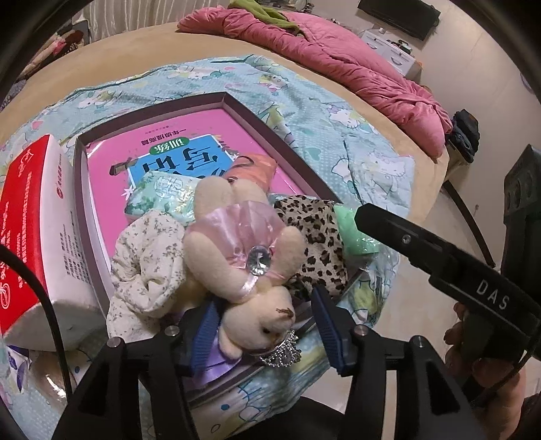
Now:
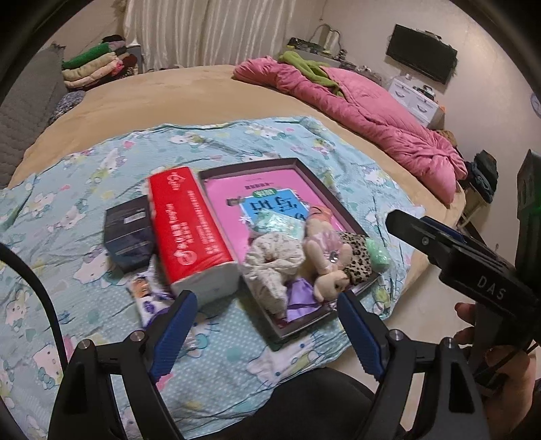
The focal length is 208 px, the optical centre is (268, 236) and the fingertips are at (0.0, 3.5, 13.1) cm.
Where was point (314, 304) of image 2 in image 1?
[222, 362]
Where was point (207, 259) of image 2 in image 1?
[19, 298]
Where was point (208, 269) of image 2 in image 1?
[22, 317]
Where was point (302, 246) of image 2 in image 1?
[182, 247]
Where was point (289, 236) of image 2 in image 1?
[174, 218]
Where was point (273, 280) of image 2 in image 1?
[118, 331]
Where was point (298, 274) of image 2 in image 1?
[184, 304]
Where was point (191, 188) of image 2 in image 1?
[33, 168]
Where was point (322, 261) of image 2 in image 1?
[225, 278]
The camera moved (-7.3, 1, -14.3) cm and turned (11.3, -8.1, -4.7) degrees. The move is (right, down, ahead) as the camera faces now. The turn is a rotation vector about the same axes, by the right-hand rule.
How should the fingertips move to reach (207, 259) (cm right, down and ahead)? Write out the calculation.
Same point in image 1: (19, 298)
Lens distortion: too large to triangulate
Estimated depth ≈ 19.8 cm
Right of the camera ≈ -6.1 cm
Down from the camera ≈ 2.2 cm
From the fingertips = (right, down, depth) − fingertips = (-6.1, 2.2, 19.8) − (0.0, 3.5, 13.1) = (-6.1, -1.3, 6.7) cm
If I closed now, would that point be between the fingertips? no
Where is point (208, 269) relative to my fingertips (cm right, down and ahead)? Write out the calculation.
Same point in image 1: (22, 317)
Lens distortion: too large to triangulate
Estimated depth ≈ 19.4 cm
Right of the camera ≈ -5.8 cm
Down from the camera ≈ 3.2 cm
From the fingertips = (right, down, depth) − fingertips = (-5.8, 3.2, 19.4) − (0.0, 3.5, 13.1) = (-5.8, -0.3, 6.3) cm
If I closed now, would that point be between the fingertips? no
